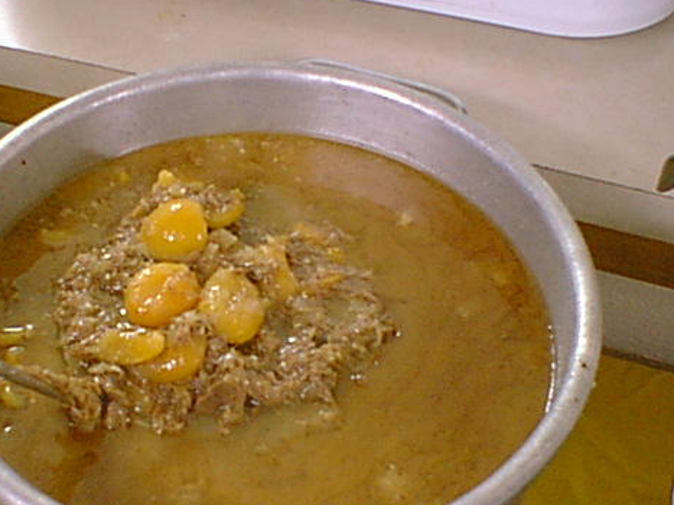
Query: What's the depth of the pot handle at 396,80 in this frame? Use centimetres.
Result: That's 91.1 centimetres.
Query: What distance separates point 591,29 from the camera? Use centimetres.
Result: The camera is 101.1 centimetres from point 591,29.
Query: Is point 456,352 more distant from the camera than 200 centimetres? Write 1 for yes and 0 for no.
Result: 0
Query: Point 303,107: more than 67 centimetres from the lens or not? Write 1 for yes and 0 for no.
Result: 1
Query: Point 139,367 — depth? Use centimetres.
Result: 80.1 centimetres from the camera.
Query: Work out how far the pot handle at 396,80 is from point 303,107. Use centimetres.
Result: Estimated: 6.0 centimetres.
